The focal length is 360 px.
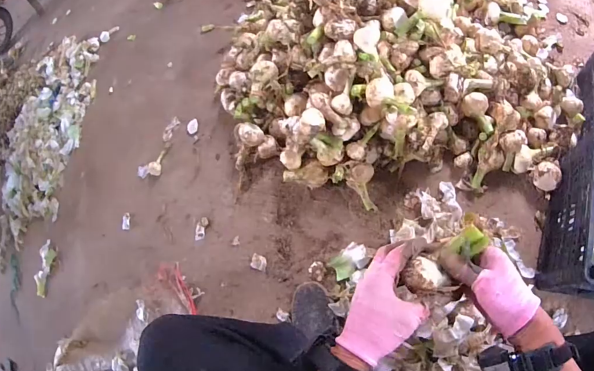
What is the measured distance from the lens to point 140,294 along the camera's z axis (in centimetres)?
78.9

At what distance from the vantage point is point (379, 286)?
1.122 ft

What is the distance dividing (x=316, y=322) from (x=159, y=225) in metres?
0.475

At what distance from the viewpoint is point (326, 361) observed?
32.2 cm

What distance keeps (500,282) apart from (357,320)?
5.97 inches

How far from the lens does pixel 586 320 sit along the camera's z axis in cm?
53.4

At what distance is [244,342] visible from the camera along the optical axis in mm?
384

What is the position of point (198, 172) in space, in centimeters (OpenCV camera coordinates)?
(-25.7, -3.0, 89.7)

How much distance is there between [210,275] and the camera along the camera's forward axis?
80.4 cm

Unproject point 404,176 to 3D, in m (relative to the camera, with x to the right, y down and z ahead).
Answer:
(0.232, -0.020, 0.746)

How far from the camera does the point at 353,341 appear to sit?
12.91 inches

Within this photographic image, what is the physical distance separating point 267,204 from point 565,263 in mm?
634

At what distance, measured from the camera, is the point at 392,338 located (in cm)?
32.1

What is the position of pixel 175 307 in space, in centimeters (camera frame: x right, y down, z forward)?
(-30.2, 27.8, 77.3)

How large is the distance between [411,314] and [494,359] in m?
0.107

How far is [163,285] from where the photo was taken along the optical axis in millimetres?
791
